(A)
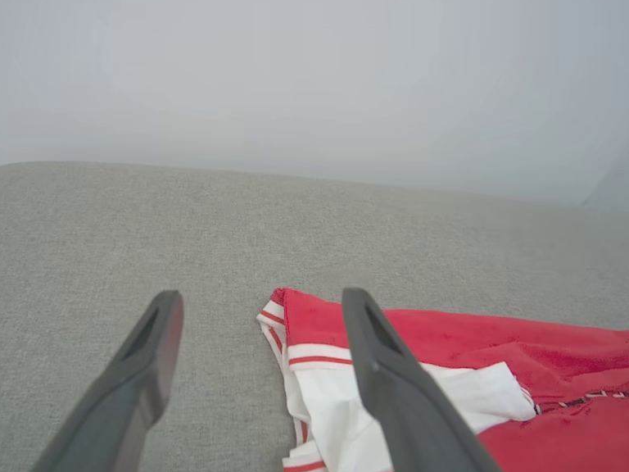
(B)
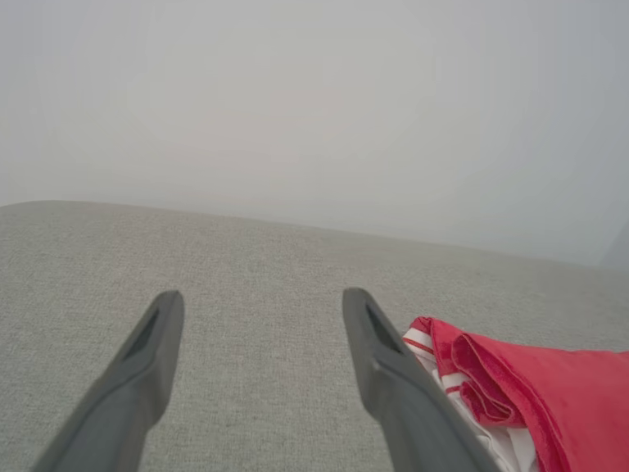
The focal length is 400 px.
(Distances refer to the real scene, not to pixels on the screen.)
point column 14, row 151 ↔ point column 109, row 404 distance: 705 millimeters
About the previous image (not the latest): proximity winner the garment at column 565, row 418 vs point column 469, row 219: the garment at column 565, row 418
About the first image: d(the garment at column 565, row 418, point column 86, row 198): 455 millimeters
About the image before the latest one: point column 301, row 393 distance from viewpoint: 259 millimeters
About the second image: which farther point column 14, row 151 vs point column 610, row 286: point column 14, row 151
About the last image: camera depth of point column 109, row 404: 65 millimeters
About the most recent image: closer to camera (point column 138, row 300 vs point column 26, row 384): point column 26, row 384
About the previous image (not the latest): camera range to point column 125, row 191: 417 millimeters
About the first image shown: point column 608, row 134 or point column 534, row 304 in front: point column 534, row 304
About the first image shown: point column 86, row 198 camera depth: 396 millimeters
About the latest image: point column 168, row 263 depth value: 368 millimeters
